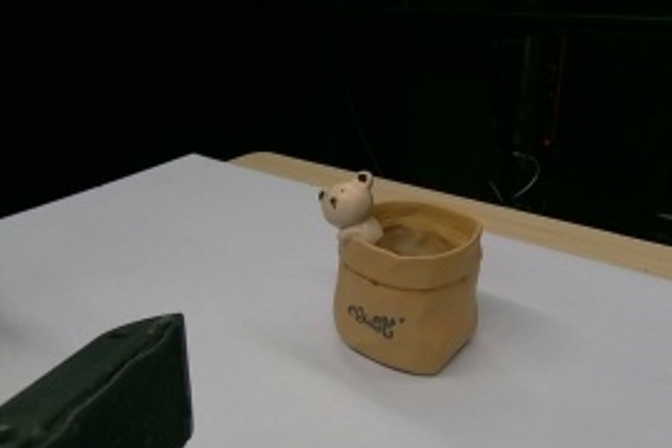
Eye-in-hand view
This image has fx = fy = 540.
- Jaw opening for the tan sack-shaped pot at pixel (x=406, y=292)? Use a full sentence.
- From the image, the width of the tan sack-shaped pot at pixel (x=406, y=292) is estimated at 8 centimetres.
